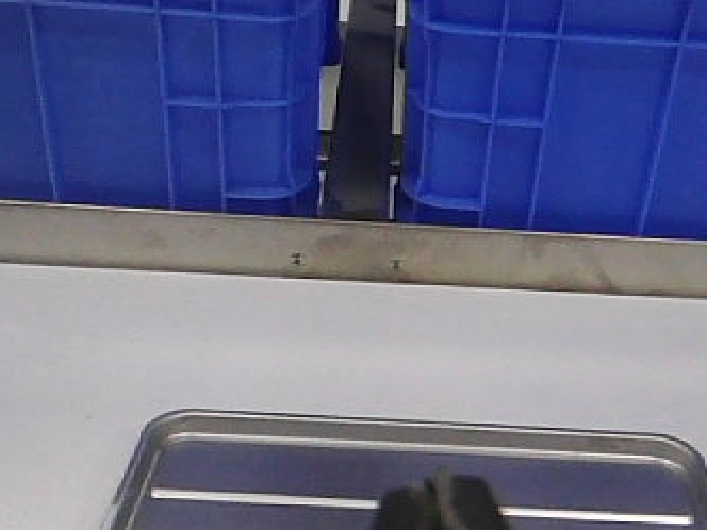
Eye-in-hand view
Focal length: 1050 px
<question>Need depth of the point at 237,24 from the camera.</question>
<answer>54cm</answer>
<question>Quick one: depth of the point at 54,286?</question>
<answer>58cm</answer>
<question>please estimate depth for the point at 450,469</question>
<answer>44cm</answer>
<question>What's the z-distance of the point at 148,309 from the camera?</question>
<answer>56cm</answer>
